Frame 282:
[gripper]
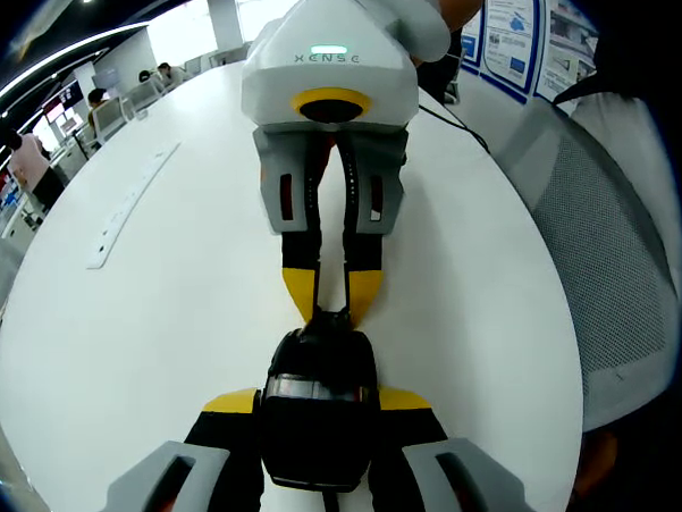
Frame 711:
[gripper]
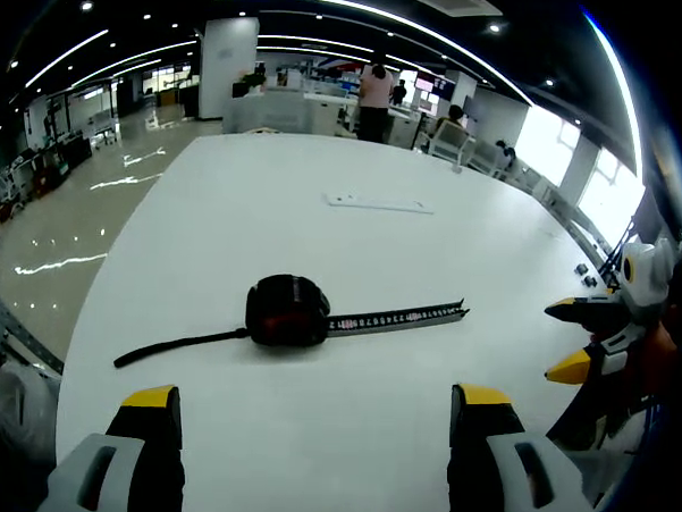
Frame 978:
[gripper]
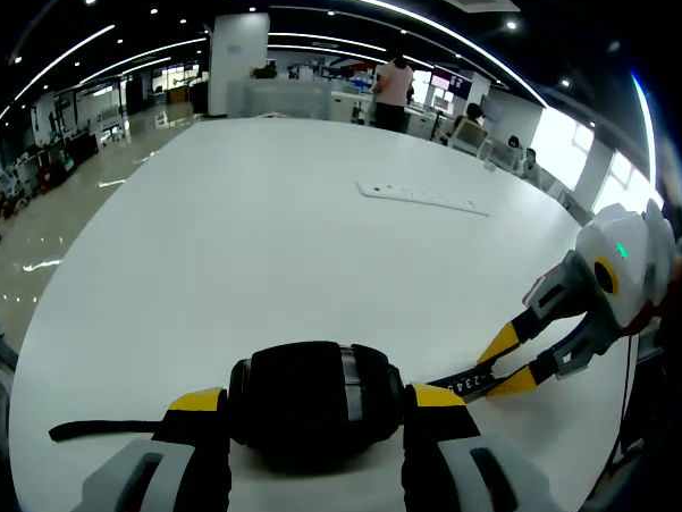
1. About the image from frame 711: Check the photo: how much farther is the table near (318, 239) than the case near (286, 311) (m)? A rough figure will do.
0.20 m
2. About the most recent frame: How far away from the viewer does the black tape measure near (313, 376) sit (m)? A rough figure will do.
0.07 m
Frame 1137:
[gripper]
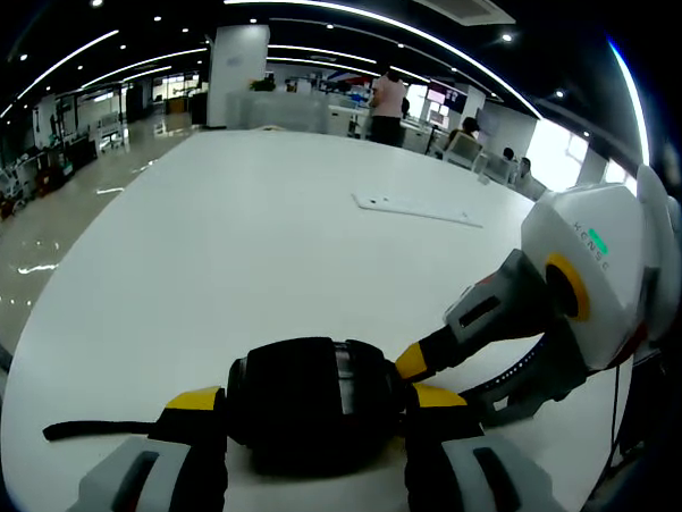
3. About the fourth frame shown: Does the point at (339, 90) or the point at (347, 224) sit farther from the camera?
the point at (339, 90)
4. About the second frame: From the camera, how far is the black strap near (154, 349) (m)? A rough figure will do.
0.21 m
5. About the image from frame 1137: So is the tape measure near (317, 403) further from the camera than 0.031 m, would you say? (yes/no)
yes
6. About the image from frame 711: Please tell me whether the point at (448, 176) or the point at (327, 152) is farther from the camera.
the point at (448, 176)
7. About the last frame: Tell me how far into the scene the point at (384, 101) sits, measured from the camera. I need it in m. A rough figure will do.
2.35 m
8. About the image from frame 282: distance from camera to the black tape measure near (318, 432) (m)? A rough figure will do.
0.07 m
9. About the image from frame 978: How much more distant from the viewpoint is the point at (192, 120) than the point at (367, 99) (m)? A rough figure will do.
0.88 m
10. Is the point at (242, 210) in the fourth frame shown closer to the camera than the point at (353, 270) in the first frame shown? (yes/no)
no
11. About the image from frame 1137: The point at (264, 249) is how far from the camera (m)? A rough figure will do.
0.25 m
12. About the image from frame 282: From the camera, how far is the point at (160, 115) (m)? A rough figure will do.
0.54 m
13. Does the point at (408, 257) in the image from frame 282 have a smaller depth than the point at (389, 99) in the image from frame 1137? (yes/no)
yes
